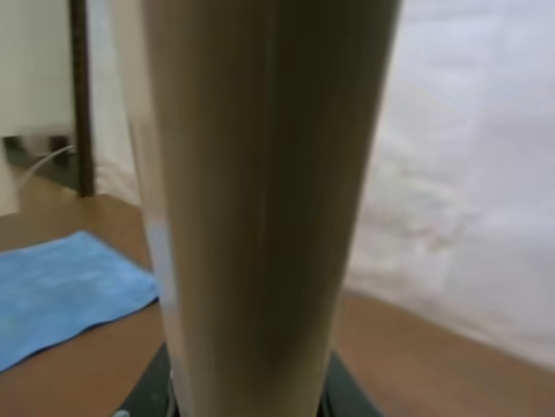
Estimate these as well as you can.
From where this photo was taken, how far away is the pale cylindrical pipette @ <257, 184>?
(a) 1.0 in (b) 1.9 in
Answer: b
How much farther from the viewer is the spot at <83, 298> than the spot at <161, 367>?
(a) 11.4 in (b) 5.2 in (c) 16.8 in (d) 7.7 in
Answer: c
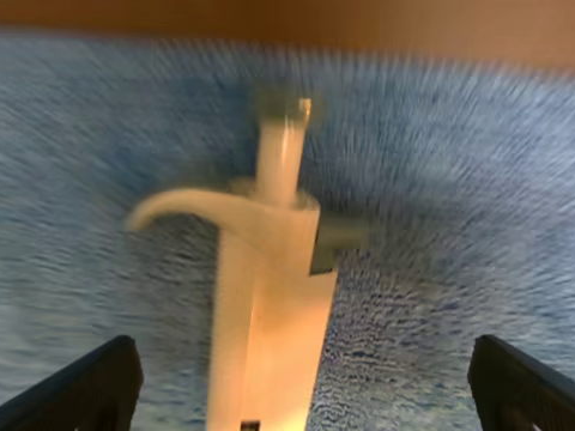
From where this photo was taken, how far away is the blue cloth @ <519, 216>?
(a) 0.8 in (b) 1.8 in (c) 3.9 in (d) 0.4 in
Answer: c
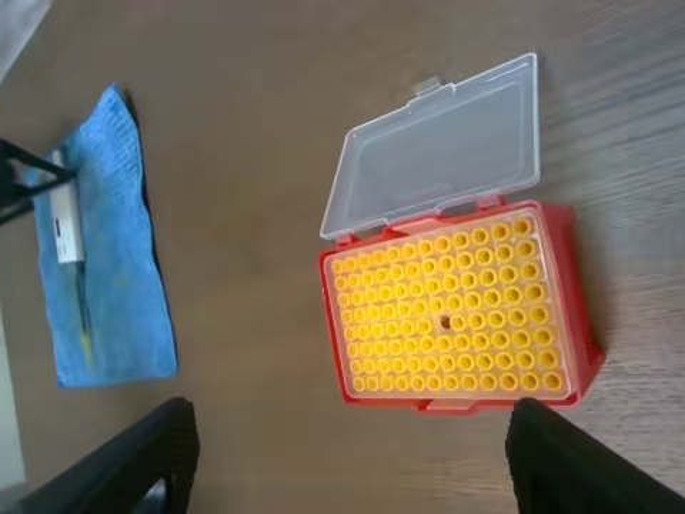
From where this photo was taken, how far away is the tip box @ <461, 321>?
(a) 5.8 in (b) 16.6 in (c) 8.3 in (d) 11.7 in
Answer: c
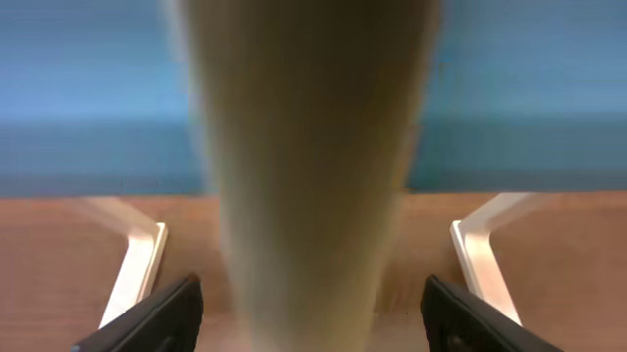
From where this photo was taken, how far away is the spot at <419, 270>?
(a) 20.6 in (b) 10.8 in
Answer: b
